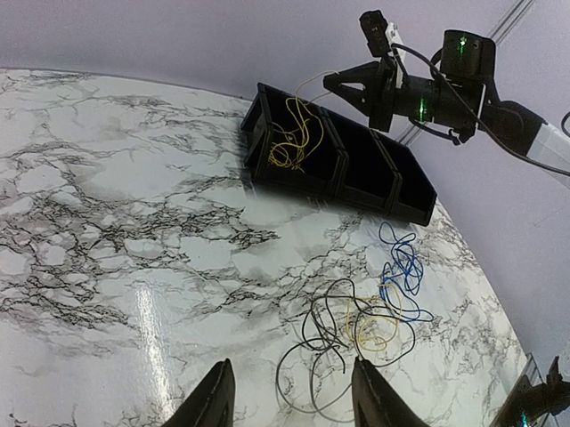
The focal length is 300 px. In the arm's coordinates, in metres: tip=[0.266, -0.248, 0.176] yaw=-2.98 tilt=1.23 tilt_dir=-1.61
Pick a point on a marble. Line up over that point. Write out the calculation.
Marble: at (151, 267)
Spot straight below the gripper: (190, 409)
Gap right in the picture ≈ -0.058 m
Gap up in the picture ≈ 0.122 m
Picture right, in the arm's axes = (cos(yaw), sin(yaw)) = (cos(-2.98), sin(-2.98)) = (-0.987, -0.161)
Picture up, in the arm's axes = (-sin(yaw), cos(yaw)) = (0.161, -0.987)
Move = gap right · picture right + gap up · picture up = -0.058 · (-0.987, -0.161) + 0.122 · (0.161, -0.987) = (0.077, -0.111) m
Goal = tip + move = (0.266, -0.248) + (0.077, -0.111) = (0.343, -0.359) m
Length of the move = √(0.077² + (-0.111)²) = 0.135 m
Lined up to begin with (within 0.02 m)? 0.135 ≥ 0.02, so no
